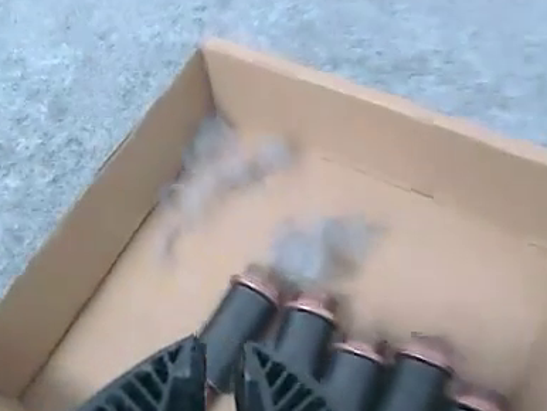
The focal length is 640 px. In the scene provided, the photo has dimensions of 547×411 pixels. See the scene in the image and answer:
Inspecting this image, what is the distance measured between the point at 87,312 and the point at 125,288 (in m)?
0.02

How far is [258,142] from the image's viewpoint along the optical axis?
0.985ft

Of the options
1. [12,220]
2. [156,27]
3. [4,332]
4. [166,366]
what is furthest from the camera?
[156,27]

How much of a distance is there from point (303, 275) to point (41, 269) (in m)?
0.10

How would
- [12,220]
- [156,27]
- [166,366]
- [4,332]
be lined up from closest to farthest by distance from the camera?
[166,366]
[4,332]
[12,220]
[156,27]

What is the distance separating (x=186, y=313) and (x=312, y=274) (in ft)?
0.18

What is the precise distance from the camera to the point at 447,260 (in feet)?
0.86

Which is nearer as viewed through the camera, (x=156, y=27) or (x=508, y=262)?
(x=508, y=262)

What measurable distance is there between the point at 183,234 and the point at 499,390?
0.14 metres

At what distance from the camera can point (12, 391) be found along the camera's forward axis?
0.803 feet

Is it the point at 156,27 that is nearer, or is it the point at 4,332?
the point at 4,332

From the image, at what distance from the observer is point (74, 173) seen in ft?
1.02

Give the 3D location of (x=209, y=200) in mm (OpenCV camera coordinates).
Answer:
(-29, -2, 287)

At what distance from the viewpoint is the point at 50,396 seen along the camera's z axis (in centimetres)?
24.6

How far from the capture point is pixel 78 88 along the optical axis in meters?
0.34

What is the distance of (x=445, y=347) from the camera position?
232mm

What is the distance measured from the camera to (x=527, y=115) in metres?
0.30

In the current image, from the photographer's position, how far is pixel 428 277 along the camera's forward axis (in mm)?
259

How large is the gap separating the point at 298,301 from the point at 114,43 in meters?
0.20

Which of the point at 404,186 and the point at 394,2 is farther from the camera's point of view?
the point at 394,2

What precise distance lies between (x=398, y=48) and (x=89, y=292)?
0.649ft

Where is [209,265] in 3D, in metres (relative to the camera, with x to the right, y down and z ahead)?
(-0.027, 0.026, 0.270)

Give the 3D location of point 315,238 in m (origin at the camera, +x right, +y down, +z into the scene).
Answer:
(0.018, 0.014, 0.274)
